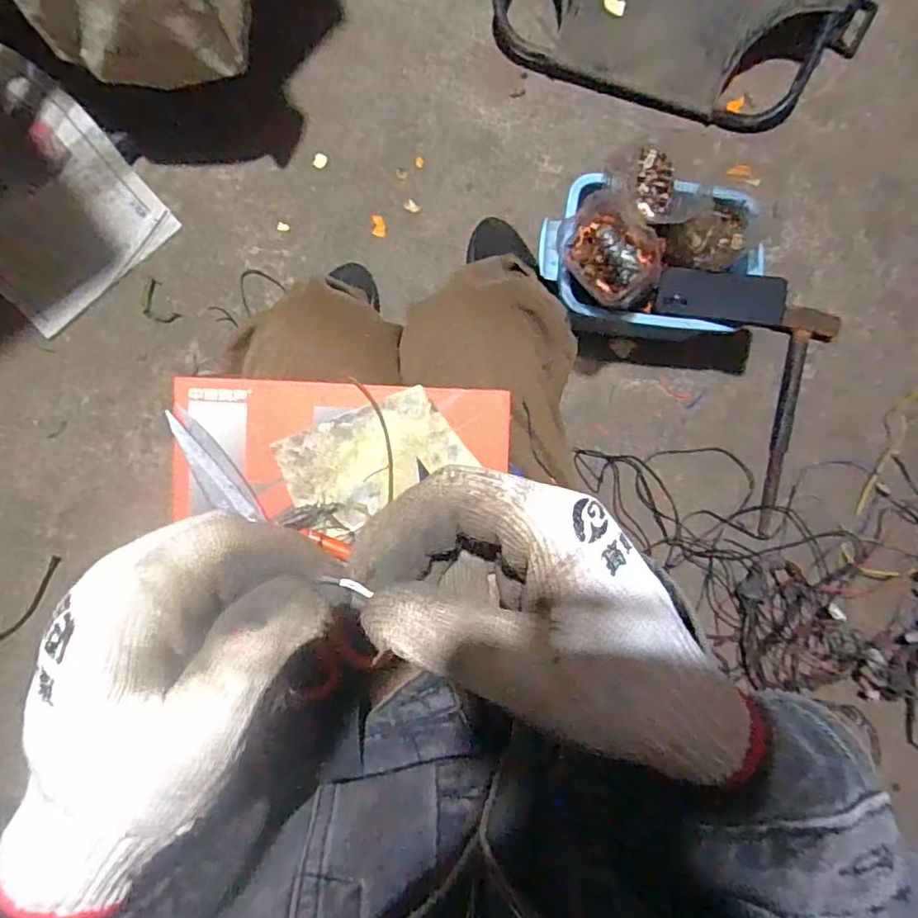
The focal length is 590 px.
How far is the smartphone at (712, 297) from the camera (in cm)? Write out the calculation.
Edges: (656, 292), (786, 305)
Real size across the line of sight ≈ 17.3 cm
Size in pixels = sqrt((786 - 656)^2 + (305 - 292)^2) = 131 px
Depth = focal length * real size / size in pixels = 590 * 17.3 / 131 = 77.9 cm
